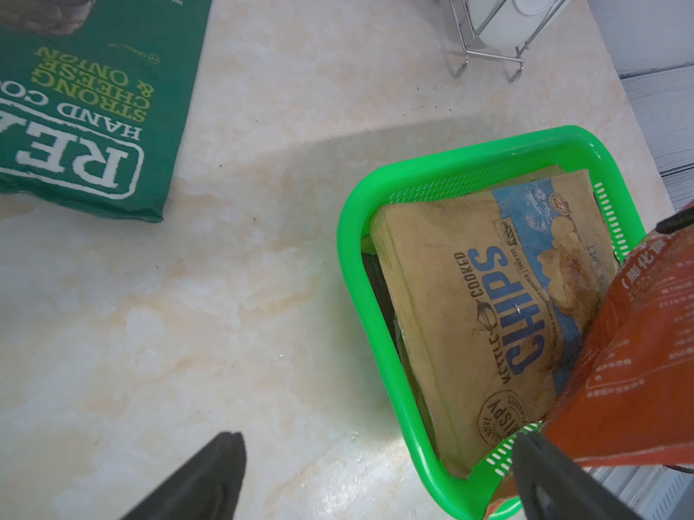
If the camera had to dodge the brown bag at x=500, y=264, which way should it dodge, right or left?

Left.

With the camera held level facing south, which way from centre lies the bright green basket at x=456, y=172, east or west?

West.

